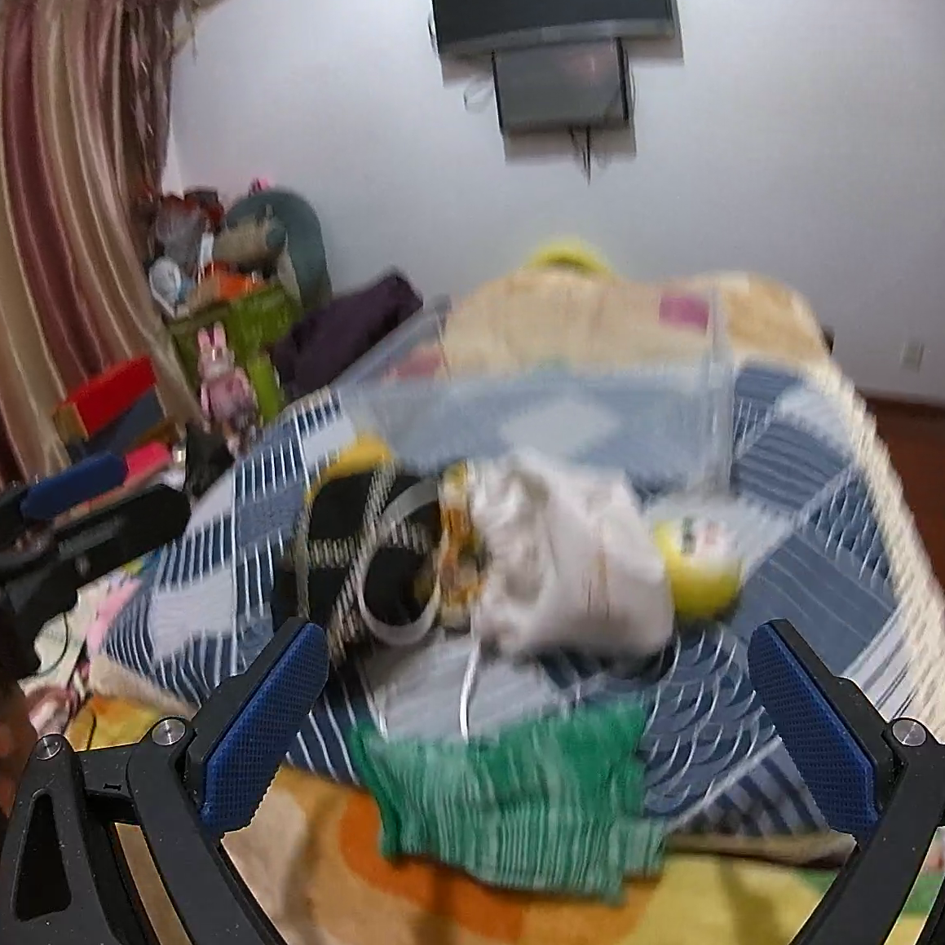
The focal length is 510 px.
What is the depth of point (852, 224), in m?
1.18
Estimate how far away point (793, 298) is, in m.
0.78
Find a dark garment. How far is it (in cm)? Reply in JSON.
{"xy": [335, 333], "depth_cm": 79.9}
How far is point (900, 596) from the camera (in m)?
0.19
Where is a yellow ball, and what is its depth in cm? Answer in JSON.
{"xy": [697, 550], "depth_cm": 19.8}
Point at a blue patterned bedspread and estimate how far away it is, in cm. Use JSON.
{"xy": [720, 771], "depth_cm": 15.4}
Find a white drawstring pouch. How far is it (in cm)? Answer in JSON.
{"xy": [575, 565], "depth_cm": 17.8}
